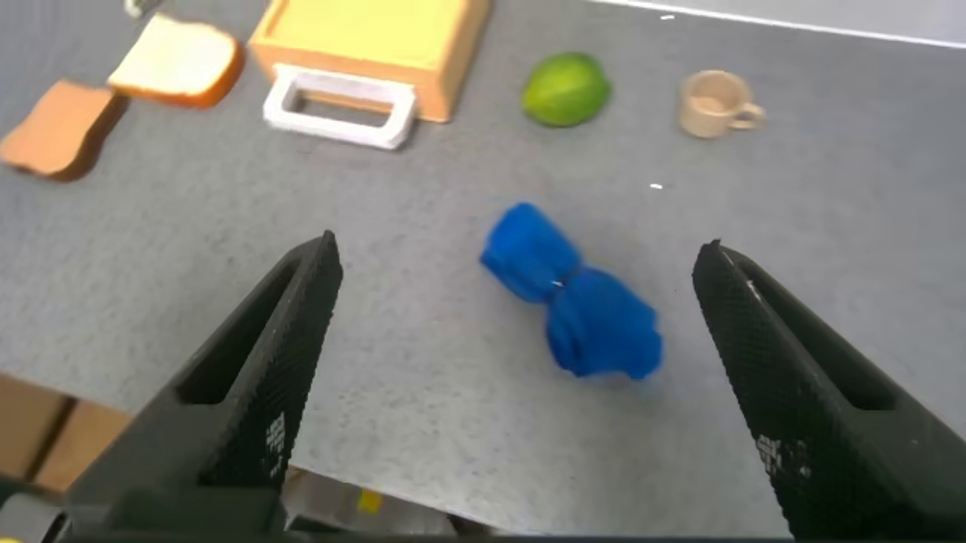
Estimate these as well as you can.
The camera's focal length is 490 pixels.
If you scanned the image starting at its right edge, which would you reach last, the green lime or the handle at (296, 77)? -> The handle.
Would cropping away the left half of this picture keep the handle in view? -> No.
